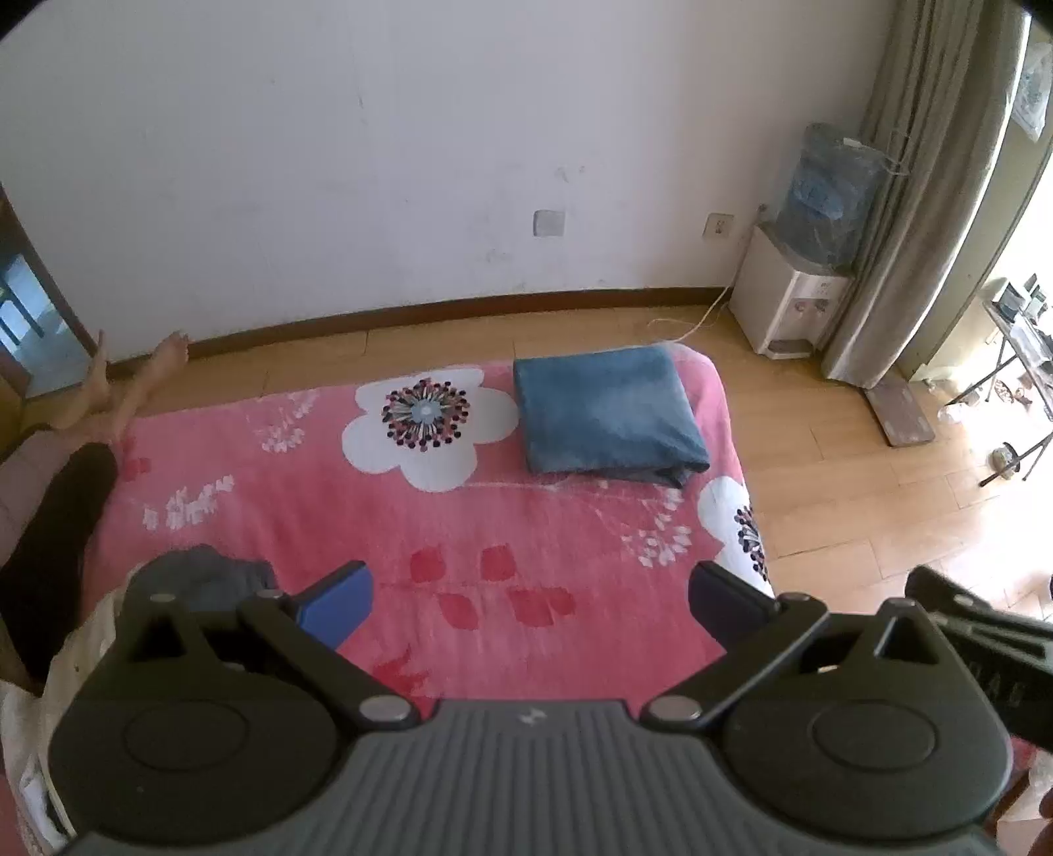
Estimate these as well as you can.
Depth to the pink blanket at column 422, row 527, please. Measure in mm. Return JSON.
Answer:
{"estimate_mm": 597}
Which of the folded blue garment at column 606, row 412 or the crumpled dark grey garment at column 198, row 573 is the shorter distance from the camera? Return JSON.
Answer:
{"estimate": "crumpled dark grey garment"}
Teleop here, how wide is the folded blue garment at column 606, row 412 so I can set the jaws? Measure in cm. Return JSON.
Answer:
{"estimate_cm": 24.5}
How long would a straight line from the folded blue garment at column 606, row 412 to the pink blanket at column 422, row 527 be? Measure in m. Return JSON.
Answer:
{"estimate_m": 0.292}
